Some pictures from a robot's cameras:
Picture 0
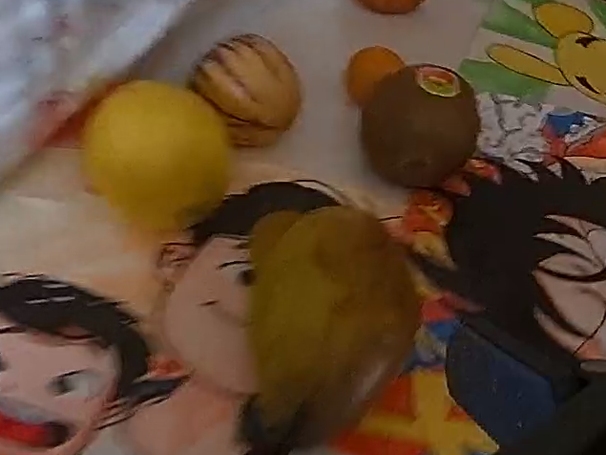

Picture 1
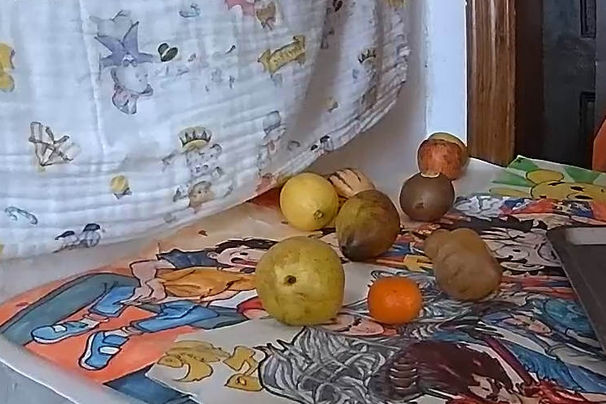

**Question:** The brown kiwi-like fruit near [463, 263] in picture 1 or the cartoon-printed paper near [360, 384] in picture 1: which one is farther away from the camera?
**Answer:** My answer is the brown kiwi-like fruit.

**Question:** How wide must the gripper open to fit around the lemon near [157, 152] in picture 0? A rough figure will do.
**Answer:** roughly 2 inches

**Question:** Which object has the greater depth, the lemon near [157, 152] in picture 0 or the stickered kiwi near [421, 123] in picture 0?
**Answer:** Looks like the stickered kiwi.

